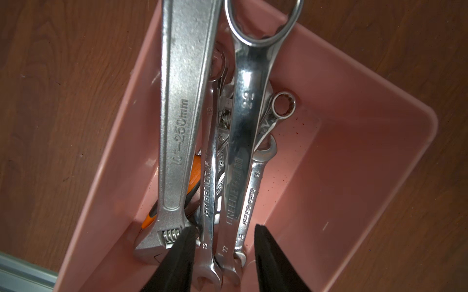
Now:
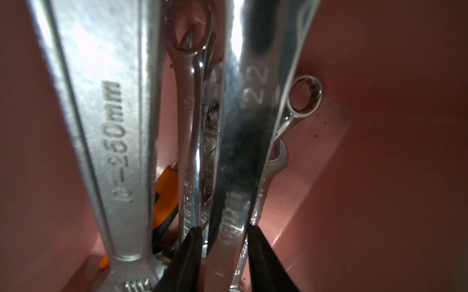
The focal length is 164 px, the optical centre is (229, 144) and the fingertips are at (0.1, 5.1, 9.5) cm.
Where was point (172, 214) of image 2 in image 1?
[195, 187]
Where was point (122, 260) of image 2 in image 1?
[166, 210]
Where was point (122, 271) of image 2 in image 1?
[164, 220]
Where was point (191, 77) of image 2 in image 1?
[211, 94]
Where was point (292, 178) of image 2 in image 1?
[281, 164]
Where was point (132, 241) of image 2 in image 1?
[175, 194]
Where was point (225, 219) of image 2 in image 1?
[232, 176]
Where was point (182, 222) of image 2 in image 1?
[202, 191]
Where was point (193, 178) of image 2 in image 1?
[211, 159]
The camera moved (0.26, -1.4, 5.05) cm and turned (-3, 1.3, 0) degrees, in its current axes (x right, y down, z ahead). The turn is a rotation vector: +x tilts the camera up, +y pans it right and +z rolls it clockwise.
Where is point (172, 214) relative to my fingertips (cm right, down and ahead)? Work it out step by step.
In image 1: (195, 187)
Lens distortion: small
Without the rotation = (195, 187) rotated by (3, -1.3, 0) degrees = (192, 178)
Shift in y = 178 - 214 = -36 px
Pixels from centre = 178 - 144 = 34 px
Depth = (focal length * move down - pixels from centre * move ahead) / shift = (164 * (-1.4) - 34 * 5.05) / (-36) = (-229.6 - 171.7) / (-36) = -401.3 / (-36) = 11.1 cm
Right of the camera ≈ -3.9 cm
Down from the camera ≈ 4.5 cm
Offset = (right, down, depth) - fingertips = (-3.9, 4.5, 11.1) - (0.1, 5.1, 9.5) = (-4.0, -0.6, 1.6) cm
Between the fingers? no
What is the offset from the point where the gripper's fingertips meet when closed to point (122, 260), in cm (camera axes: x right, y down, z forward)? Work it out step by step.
In image 1: (166, 210)
Lens distortion: small
Without the rotation = (166, 210) rotated by (3, -1.3, 0) degrees = (163, 201)
Shift in y = 201 - 260 = -59 px
Pixels from centre = 201 - 144 = 57 px
Depth = (focal length * move down - pixels from centre * move ahead) / shift = (164 * (-1.4) - 57 * 5.05) / (-59) = (-229.6 - 287.85) / (-59) = -517.45 / (-59) = 8.8 cm
Right of the camera ≈ -5.7 cm
Down from the camera ≈ 5.8 cm
Offset = (right, down, depth) - fingertips = (-5.7, 5.8, 8.8) - (0.1, 5.1, 9.5) = (-5.8, 0.7, -0.7) cm
Between the fingers? no
